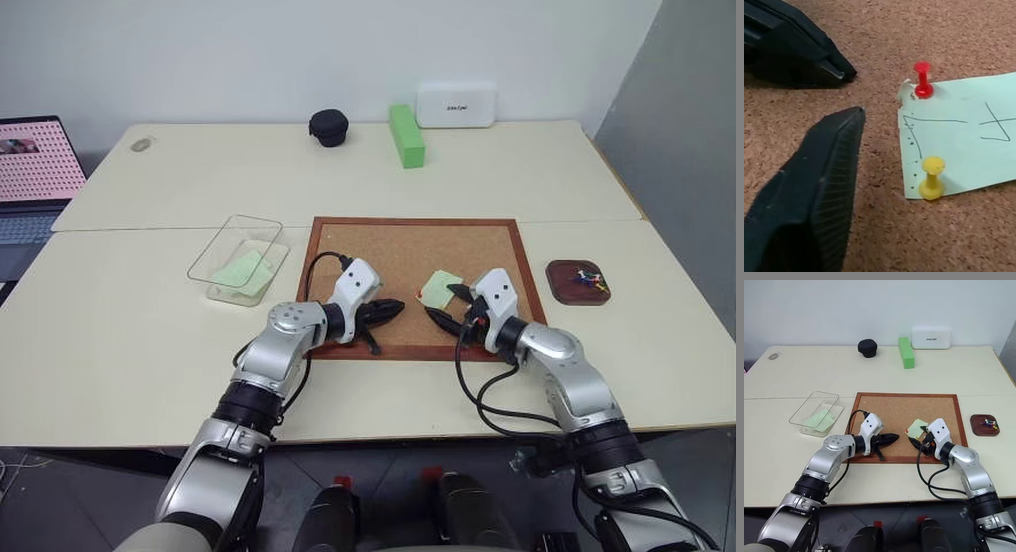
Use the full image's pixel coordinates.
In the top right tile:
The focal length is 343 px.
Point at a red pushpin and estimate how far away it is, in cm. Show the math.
Position in the image: (922, 79)
Opposite edges: (923, 61), (924, 98)
Size in the image = sqrt((924 - 923)^2 + (98 - 61)^2) = 37 px
Real size ≈ 1.4 cm
Distance = focal length * real size / size in the image = 343 * 1.4 / 37 = 13.0 cm
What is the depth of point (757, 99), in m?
0.136
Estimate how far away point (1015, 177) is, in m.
0.109
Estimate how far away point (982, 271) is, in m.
0.090
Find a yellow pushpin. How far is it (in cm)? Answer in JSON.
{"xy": [933, 176], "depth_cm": 10.0}
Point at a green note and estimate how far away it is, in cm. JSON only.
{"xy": [1015, 130], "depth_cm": 12.3}
